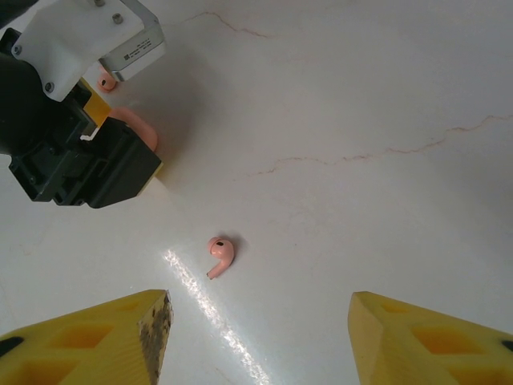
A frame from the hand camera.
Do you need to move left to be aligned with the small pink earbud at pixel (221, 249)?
Yes
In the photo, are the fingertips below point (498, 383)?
No
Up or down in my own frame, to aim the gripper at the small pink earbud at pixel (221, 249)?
Down
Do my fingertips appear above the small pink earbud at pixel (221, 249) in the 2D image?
No
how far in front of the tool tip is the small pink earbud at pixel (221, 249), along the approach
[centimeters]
11.2 centimeters
